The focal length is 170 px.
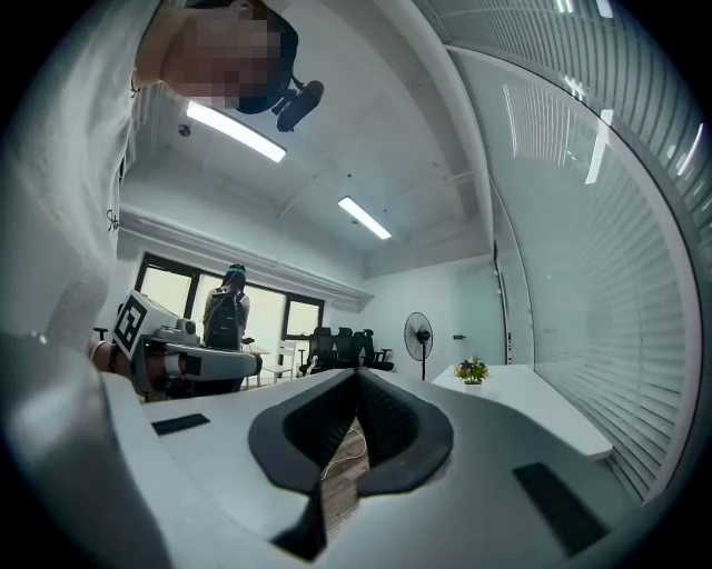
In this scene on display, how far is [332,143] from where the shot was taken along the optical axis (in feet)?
6.169

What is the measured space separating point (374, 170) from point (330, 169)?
0.666 m

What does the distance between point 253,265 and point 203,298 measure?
3.264 ft

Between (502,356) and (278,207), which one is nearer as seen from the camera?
(502,356)

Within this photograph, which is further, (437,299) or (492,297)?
(437,299)

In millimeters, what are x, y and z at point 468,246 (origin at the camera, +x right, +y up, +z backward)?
(2215, 776, -2947)

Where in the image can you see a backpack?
(226, 317)

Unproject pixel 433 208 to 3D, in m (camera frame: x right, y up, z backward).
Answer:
(1.508, 1.529, -3.012)

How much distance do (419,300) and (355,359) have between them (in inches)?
70.51

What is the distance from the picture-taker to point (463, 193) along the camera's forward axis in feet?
8.465

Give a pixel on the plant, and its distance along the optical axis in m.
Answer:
(472, 370), 0.538 m

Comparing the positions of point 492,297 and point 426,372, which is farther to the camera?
point 426,372

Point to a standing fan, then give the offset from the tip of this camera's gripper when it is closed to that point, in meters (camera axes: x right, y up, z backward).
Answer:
(418, 327), offset (1.012, -0.639, -2.515)

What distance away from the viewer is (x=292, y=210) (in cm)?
305.5

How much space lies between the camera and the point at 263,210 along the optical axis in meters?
2.649

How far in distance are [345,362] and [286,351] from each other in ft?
3.373

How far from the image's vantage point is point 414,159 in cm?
206.5

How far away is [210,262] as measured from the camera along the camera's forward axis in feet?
7.075

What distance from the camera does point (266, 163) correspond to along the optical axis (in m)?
2.024

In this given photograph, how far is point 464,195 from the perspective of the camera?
260.1 centimetres
